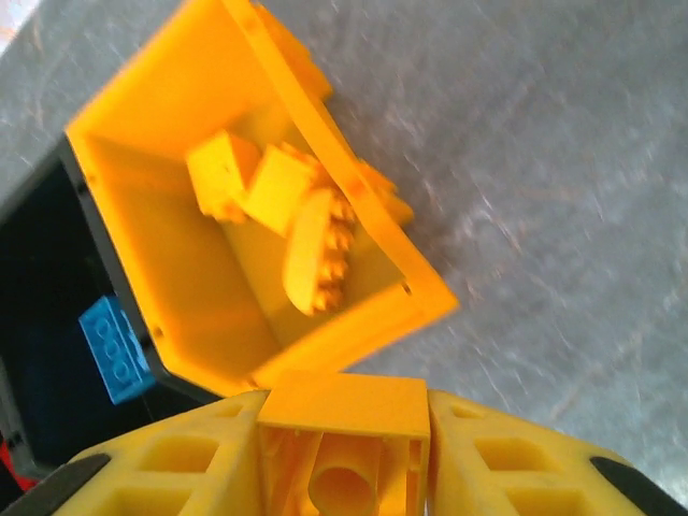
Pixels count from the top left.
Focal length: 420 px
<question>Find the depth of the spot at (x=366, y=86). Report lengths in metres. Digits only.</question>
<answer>0.241</answer>
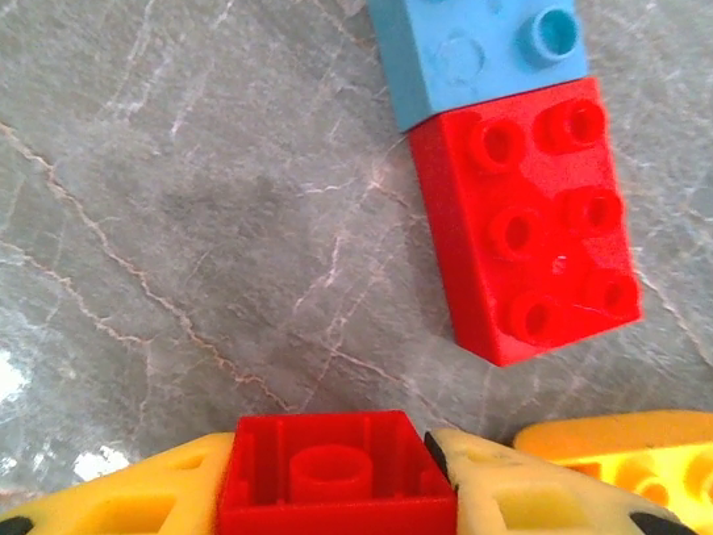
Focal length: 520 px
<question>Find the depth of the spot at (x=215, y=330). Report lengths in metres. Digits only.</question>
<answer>0.103</answer>
